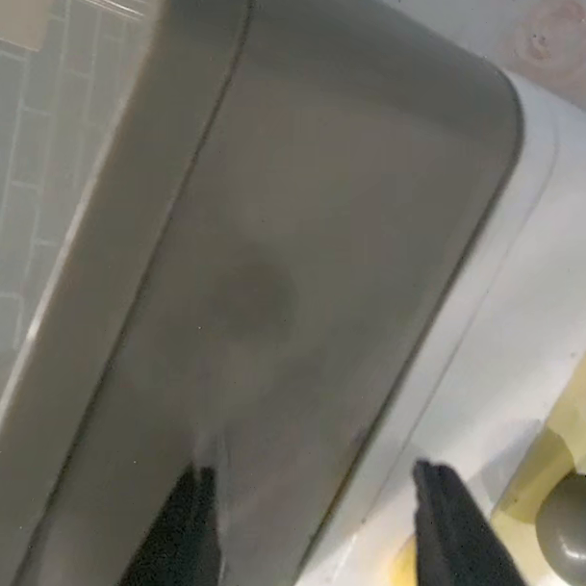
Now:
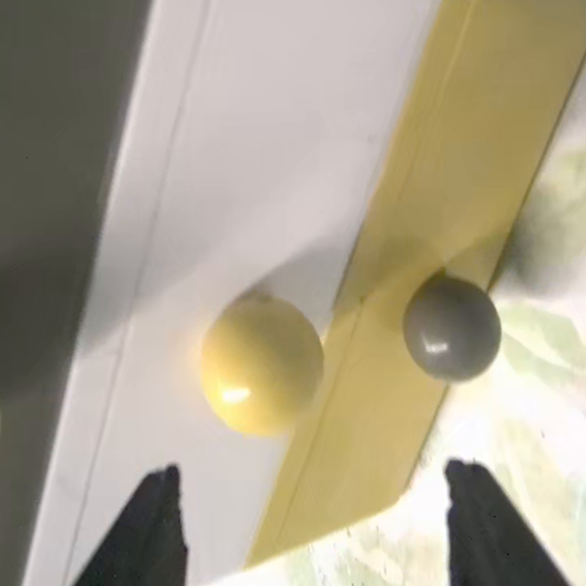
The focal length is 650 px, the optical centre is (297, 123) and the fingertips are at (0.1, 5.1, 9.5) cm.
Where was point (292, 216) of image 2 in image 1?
[489, 434]
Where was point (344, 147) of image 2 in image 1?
[550, 366]
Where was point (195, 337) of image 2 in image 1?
[388, 557]
